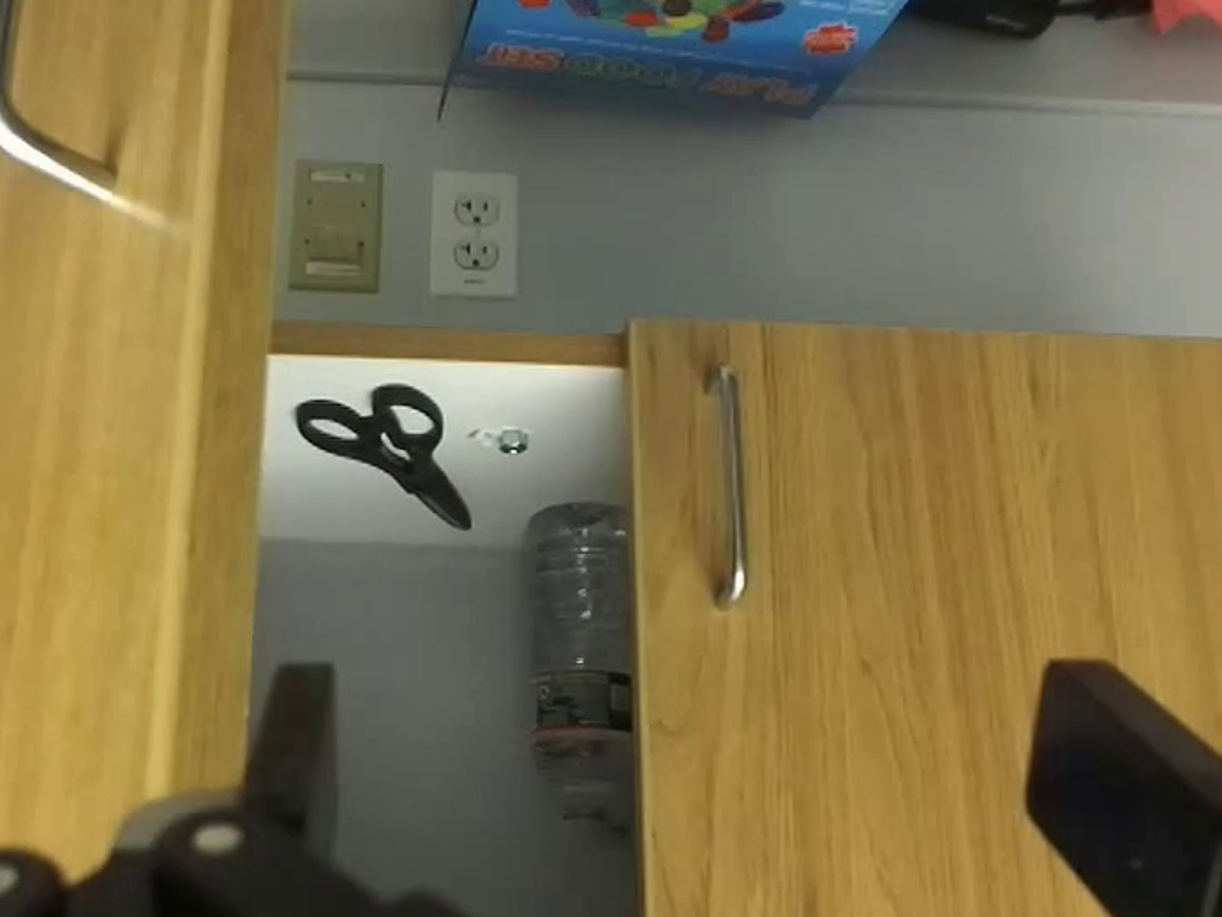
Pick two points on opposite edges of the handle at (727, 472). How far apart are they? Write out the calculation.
Actual size: about 11.2 cm
Edges: (723, 364), (733, 605)
Size in pixels = sqrt((733 - 723)^2 + (605 - 364)^2) = 241 px
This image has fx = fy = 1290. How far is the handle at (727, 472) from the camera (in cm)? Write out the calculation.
Distance = focal length * actual size / size in pixels = 1290 * 11.2 / 241 = 60.0 cm
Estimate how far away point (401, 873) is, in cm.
79.7
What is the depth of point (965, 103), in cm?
106.1
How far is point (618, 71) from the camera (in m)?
0.945
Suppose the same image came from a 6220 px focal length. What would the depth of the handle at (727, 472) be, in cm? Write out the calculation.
Distance = focal length * actual size / size in pixels = 6220 * 11.2 / 241 = 289.1 cm
